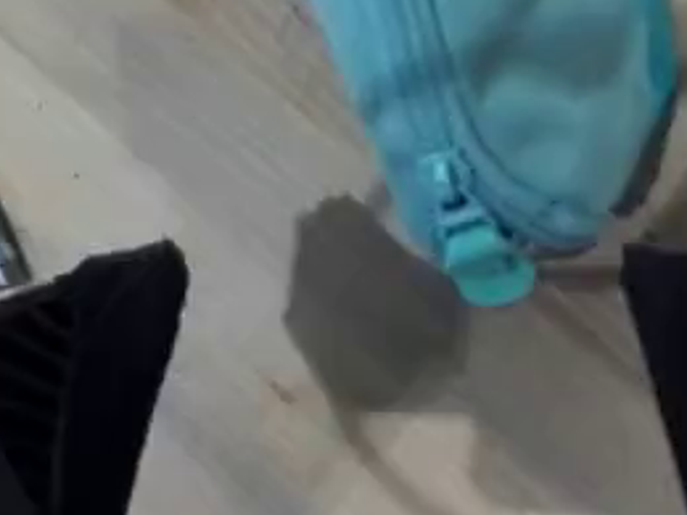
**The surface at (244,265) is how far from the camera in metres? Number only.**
0.302

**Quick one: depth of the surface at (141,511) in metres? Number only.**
0.333

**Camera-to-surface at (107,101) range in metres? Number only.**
0.306

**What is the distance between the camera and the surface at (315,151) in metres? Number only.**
0.286

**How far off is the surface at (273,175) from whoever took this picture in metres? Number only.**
0.292

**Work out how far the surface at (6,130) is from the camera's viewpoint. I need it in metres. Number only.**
0.320

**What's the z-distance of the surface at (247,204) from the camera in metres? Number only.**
0.297

